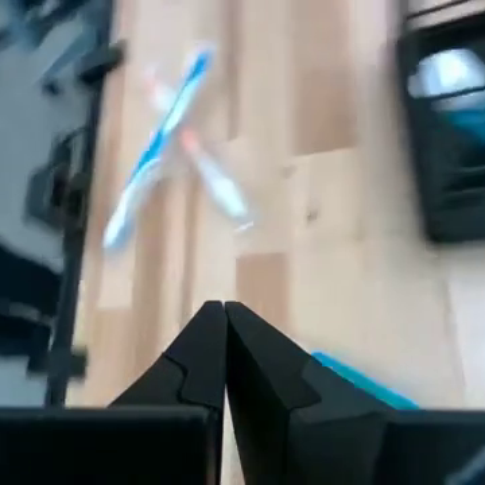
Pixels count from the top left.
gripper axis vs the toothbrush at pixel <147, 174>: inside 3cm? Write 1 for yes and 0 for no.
0

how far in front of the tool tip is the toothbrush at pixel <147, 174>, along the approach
Around 27.0cm to go.

